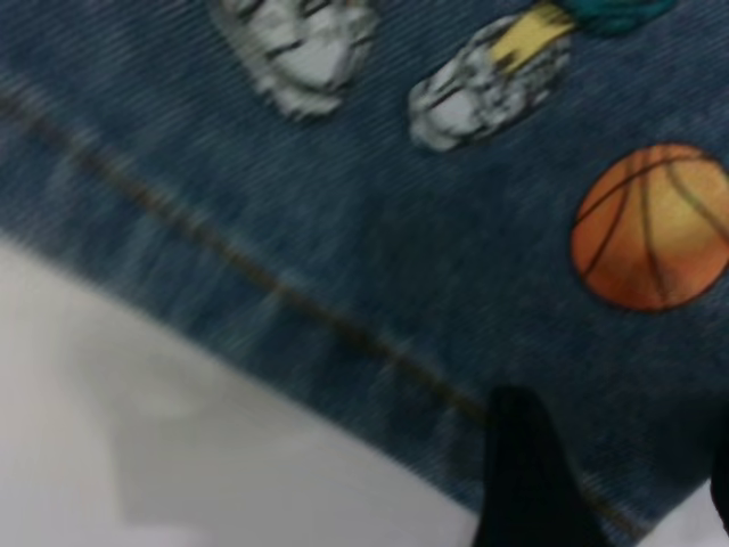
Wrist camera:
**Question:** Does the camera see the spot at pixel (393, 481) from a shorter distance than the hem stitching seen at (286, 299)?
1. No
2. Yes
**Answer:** 1

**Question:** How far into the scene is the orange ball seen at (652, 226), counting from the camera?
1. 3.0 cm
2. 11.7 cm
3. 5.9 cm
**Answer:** 2

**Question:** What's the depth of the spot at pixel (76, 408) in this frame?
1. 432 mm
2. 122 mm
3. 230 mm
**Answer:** 2

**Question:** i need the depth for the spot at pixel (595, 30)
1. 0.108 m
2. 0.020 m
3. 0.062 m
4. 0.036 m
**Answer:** 1

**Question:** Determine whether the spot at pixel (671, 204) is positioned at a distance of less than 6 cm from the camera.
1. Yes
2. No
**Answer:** 2

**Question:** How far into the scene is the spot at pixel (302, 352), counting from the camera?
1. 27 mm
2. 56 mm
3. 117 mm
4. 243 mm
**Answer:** 3

